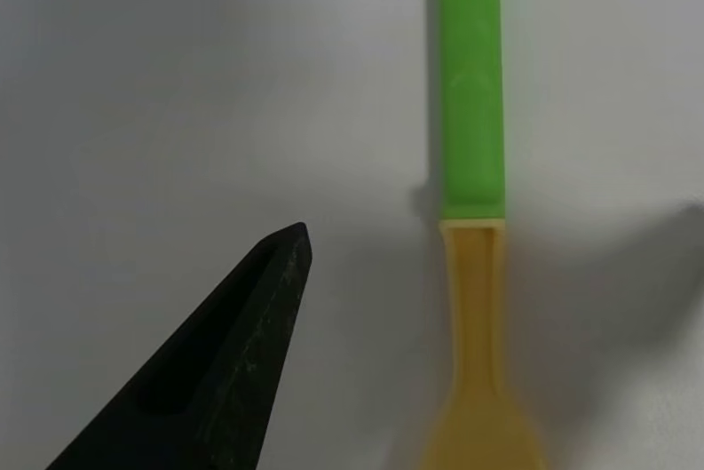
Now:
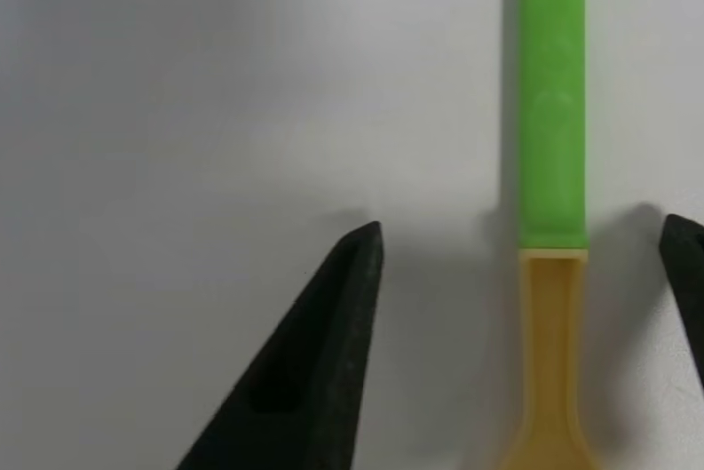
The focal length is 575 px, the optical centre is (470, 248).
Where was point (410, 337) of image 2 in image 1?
[348, 307]
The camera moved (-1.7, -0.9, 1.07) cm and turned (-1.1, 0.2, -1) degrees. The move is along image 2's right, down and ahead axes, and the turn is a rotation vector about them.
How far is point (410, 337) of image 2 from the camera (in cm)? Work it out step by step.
Same point in image 1: (348, 307)
Lens distortion: small
With the camera's turn undone = (348, 307) rotated by (1.1, -0.2, 1) degrees = (345, 294)
Disparity in x = 345 − 410 = -65 px
Pixels from centre = 345 − 470 = -125 px
Depth = (focal length × move right − pixels from centre × move ahead) ÷ disparity = (575 × (-1.7) − (-125) × 1.07) ÷ (-65) = (-977.5 − (-133.75)) ÷ (-65) = -843.75 ÷ (-65) = 13.0 cm
